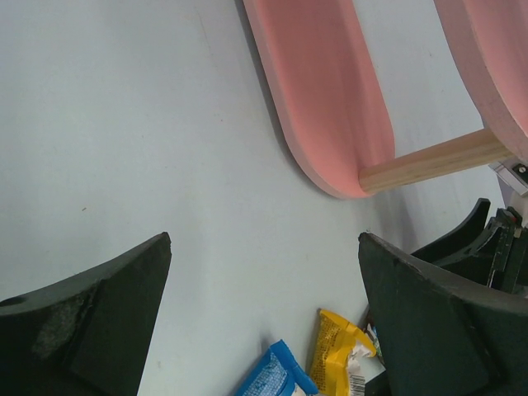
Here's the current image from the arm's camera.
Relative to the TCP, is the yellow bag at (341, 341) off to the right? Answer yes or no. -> Yes
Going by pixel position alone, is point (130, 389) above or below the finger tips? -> In the picture, point (130, 389) is below the finger tips.
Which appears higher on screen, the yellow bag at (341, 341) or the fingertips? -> The fingertips are higher in the picture.
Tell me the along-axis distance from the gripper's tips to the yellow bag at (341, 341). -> The yellow bag at (341, 341) is 0.3 inches ahead.
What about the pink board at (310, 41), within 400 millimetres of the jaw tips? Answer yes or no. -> Yes
